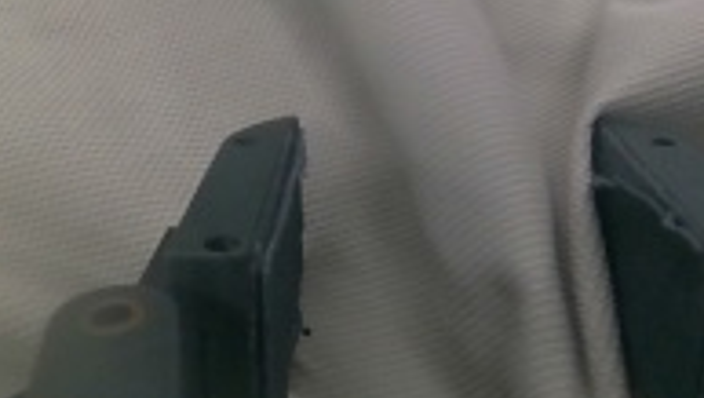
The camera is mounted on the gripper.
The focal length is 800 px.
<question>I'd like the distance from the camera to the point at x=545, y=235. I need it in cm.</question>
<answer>9.1 cm</answer>
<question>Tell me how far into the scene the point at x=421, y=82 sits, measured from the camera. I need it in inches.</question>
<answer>4.0 in</answer>
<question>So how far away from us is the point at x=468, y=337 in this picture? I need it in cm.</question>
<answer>9.5 cm</answer>
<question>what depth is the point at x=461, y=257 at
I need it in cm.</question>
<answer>9.4 cm</answer>
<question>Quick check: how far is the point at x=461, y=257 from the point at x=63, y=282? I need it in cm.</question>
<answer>5.0 cm</answer>
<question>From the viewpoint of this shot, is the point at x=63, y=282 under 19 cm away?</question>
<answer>Yes</answer>
